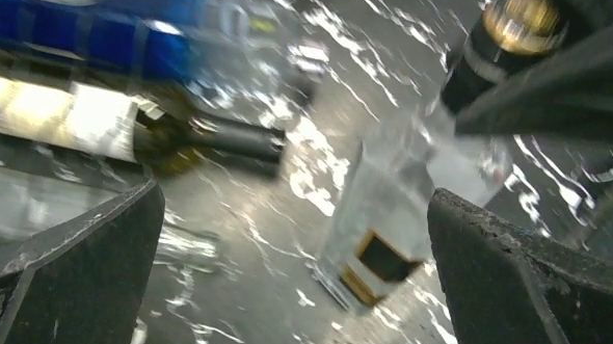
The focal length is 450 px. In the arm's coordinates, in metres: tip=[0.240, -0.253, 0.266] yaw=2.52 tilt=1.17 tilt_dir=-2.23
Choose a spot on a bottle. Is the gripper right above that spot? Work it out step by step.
Bottle: at (2, 90)
Going straight down, the gripper lands at: (265, 242)
Offset right in the picture ≈ -0.199 m
Offset up in the picture ≈ 0.101 m
Picture right, in the arm's axes = (cos(yaw), sin(yaw)) = (cos(2.52), sin(2.52)) = (-0.813, 0.582)
Picture up, in the arm's axes = (-sin(yaw), cos(yaw)) = (-0.582, -0.813)
Move = offset right * picture right + offset up * picture up = -0.199 * (-0.813, 0.582) + 0.101 * (-0.582, -0.813) = (0.103, -0.198) m
Target = tip + move = (0.240, -0.253) + (0.103, -0.198) = (0.343, -0.451) m
Length of the move = sqrt(0.103^2 + (-0.198)^2) = 0.223 m
Lined up (within 0.02 m)? 0.223 >= 0.02, so no
